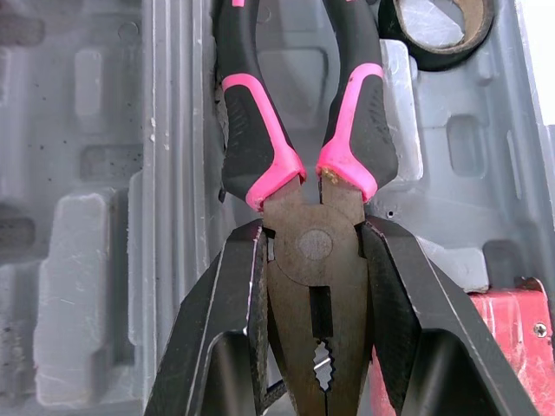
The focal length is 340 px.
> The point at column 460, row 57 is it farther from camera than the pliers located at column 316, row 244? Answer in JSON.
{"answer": true}
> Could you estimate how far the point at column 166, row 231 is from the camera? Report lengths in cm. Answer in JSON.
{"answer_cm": 9.5}
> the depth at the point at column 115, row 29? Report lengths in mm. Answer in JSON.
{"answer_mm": 121}
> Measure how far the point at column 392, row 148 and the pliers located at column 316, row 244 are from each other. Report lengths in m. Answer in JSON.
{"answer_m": 0.035}
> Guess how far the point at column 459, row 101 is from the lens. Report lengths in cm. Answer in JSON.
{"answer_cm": 12.3}
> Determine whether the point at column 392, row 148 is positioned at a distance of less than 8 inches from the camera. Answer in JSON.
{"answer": true}
